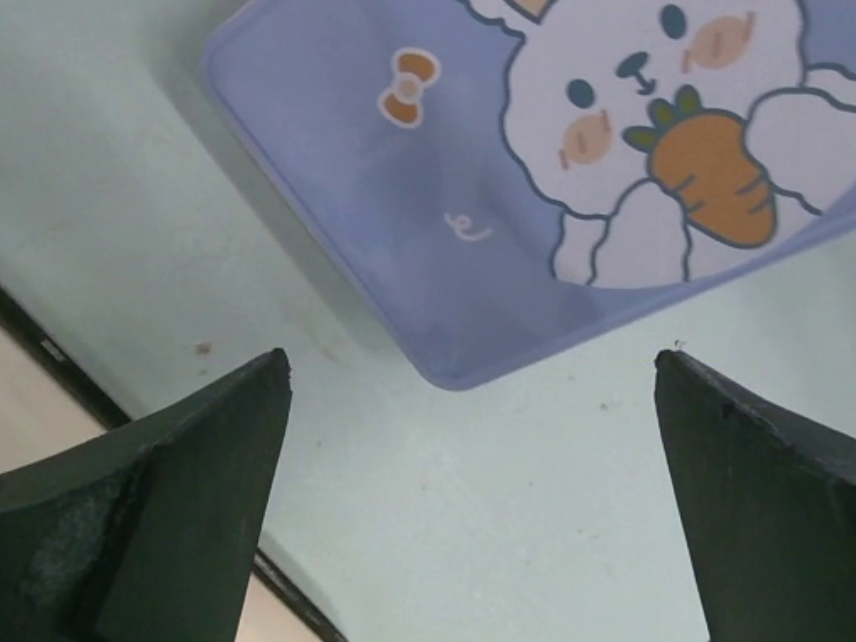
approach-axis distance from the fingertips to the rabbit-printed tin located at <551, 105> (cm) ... 5.3
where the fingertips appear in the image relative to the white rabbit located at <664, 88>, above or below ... below
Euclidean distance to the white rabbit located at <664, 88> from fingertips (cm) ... 7.8
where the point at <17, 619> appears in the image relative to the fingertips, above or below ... below
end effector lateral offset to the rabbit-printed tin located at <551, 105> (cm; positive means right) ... +2.0
